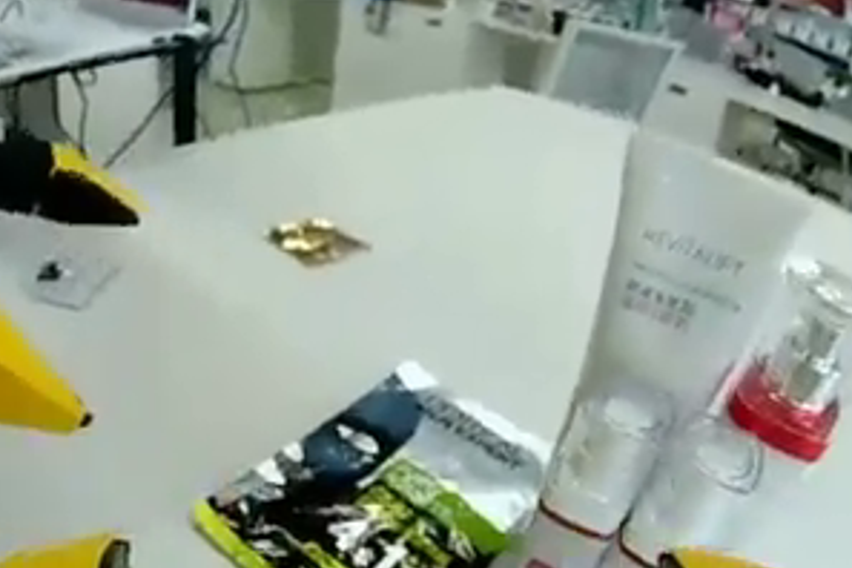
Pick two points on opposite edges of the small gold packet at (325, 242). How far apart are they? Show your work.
True size ≈ 7.7 cm
Opposite edges: (271, 242), (365, 242)
Size in pixels = 365 - 271 = 94 px
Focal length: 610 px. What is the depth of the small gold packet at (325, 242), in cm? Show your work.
Depth = focal length * true size / size in pixels = 610 * 7.7 / 94 = 50.0 cm
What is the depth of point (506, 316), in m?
0.425
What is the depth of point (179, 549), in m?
0.231
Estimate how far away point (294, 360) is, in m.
0.358
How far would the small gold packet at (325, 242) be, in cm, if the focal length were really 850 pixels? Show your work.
Depth = focal length * true size / size in pixels = 850 * 7.7 / 94 = 69.6 cm
